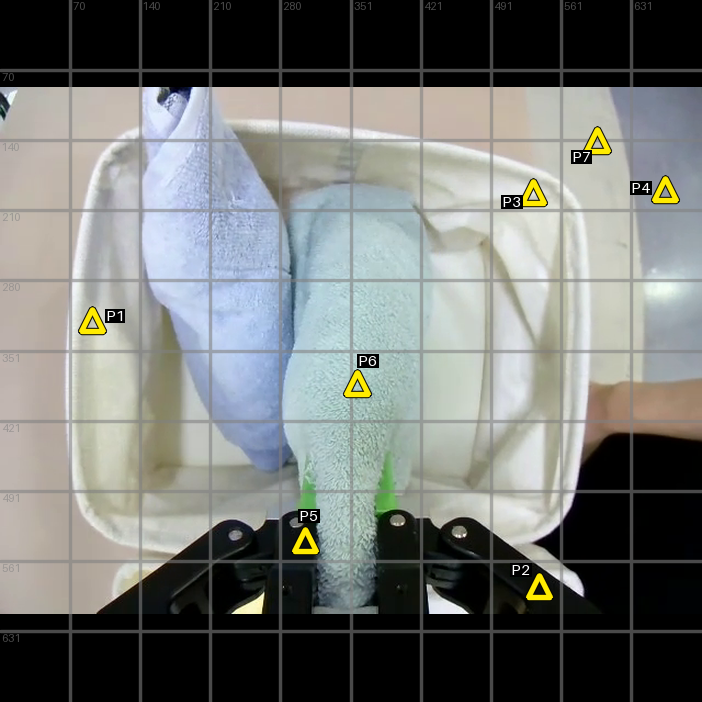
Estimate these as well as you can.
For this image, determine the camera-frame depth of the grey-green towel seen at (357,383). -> Roughly 131 millimetres from the viewpoint.
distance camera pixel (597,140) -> Approximately 1283 millimetres.
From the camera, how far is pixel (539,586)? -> 74 millimetres from the camera.
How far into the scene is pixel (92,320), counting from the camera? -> 174 millimetres.
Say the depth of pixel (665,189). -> 1324 millimetres, roughly.
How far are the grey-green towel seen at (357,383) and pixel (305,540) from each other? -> That's roughly 55 millimetres.
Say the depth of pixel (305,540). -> I'd say 94 millimetres.
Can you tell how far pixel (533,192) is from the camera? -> Estimated at 213 millimetres.
